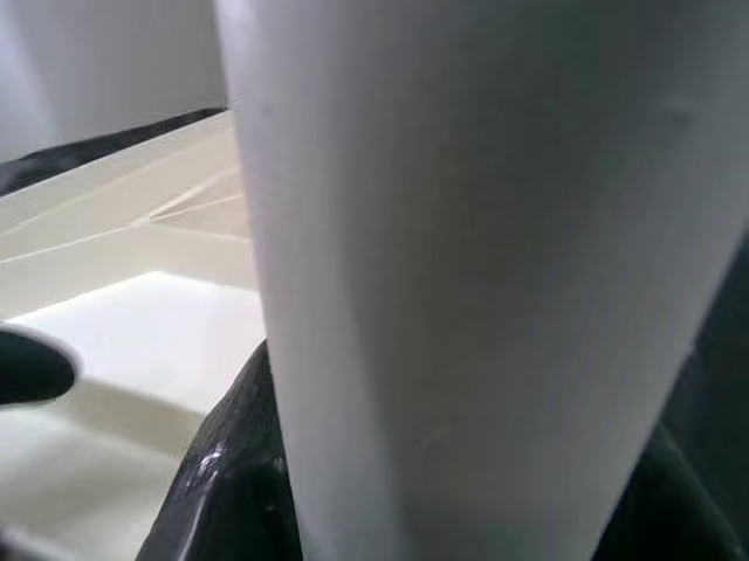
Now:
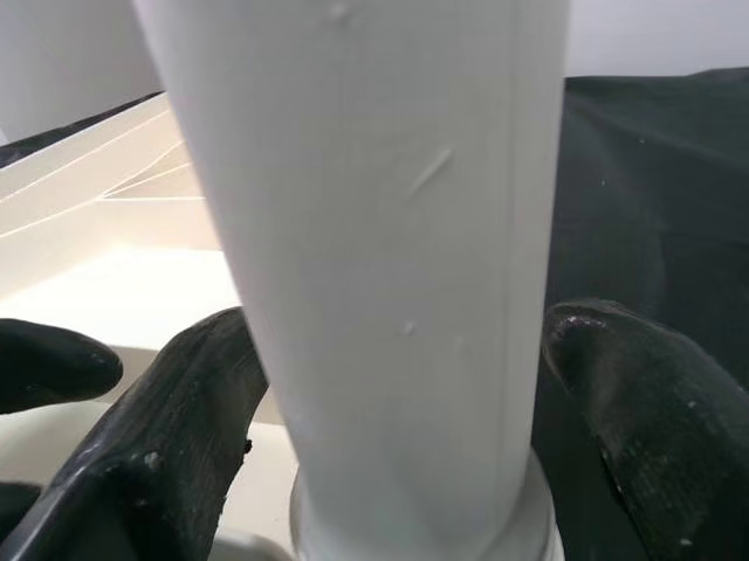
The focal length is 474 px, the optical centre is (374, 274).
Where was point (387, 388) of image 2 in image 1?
out of view
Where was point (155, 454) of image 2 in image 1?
moved
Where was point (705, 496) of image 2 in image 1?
out of view
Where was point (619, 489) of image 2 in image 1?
on the gripper
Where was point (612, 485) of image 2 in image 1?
on the gripper
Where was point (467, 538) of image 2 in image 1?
out of view
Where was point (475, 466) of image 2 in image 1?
out of view
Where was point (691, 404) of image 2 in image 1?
out of view
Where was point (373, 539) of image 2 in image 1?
out of view
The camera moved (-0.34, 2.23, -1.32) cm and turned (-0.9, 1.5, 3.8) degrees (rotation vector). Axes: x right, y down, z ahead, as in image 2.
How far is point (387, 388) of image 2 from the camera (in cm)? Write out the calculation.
Match in image 1: out of view, so can't triangulate
Depth by eye ≈ 6.1 cm
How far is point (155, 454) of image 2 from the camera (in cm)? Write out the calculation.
Match in image 1: it moved, so can't triangulate
Depth by eye ≈ 5.8 cm
